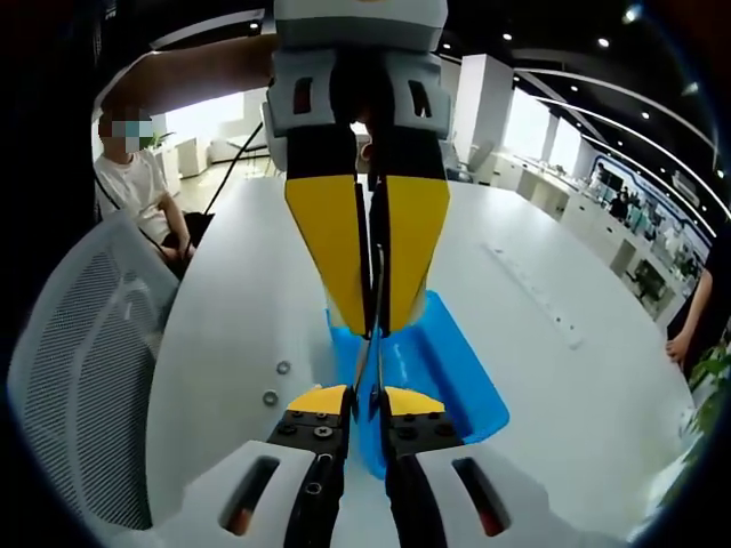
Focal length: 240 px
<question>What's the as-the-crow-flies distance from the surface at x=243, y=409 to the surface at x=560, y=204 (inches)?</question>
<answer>140.9 inches.</answer>
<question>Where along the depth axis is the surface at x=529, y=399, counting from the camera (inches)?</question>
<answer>8.4 inches.</answer>
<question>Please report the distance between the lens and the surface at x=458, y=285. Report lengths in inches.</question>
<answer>14.2 inches.</answer>
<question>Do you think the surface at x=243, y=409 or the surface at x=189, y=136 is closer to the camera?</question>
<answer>The surface at x=243, y=409.</answer>
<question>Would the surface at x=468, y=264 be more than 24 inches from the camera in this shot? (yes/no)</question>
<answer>No.</answer>
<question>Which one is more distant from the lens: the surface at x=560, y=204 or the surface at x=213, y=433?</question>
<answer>The surface at x=560, y=204.</answer>
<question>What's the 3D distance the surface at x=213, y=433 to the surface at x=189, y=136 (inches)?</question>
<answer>186.4 inches.</answer>
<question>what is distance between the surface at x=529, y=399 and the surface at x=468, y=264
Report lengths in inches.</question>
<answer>10.2 inches.</answer>
